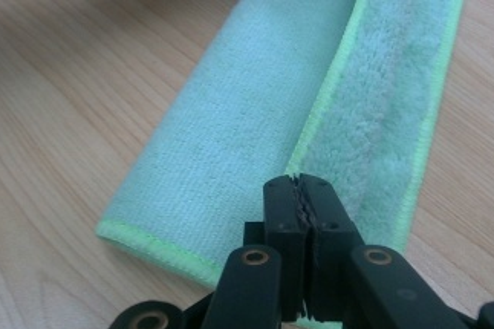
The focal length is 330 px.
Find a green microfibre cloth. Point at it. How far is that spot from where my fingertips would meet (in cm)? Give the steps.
Where the fingertips would meet: at (291, 209), depth: about 11.2 cm
Green microfibre cloth: at (303, 63), depth: about 17.7 cm
Ahead = object depth - fingertip depth = 17.7 - 11.2 = 6.5 cm
Right of the fingertips: about 1.2 cm
Down from the fingertips: about -7.3 cm
Total distance = sqrt(ahead^2 + right^2 + down^2) = sqrt(6.5^2 + 1.2^2 + (-7.3)^2) = 9.8 cm
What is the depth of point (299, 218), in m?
0.085
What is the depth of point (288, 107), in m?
0.166
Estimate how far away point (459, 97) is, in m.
0.166
